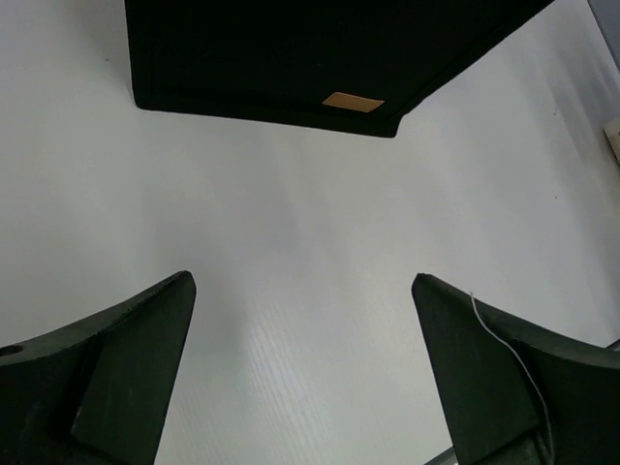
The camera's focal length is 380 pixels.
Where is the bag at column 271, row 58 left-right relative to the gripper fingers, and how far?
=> left: 1.1 inches
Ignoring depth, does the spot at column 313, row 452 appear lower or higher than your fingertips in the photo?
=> lower
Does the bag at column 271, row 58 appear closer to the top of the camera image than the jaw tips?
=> yes
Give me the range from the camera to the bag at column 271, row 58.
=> approx. 10.9 inches
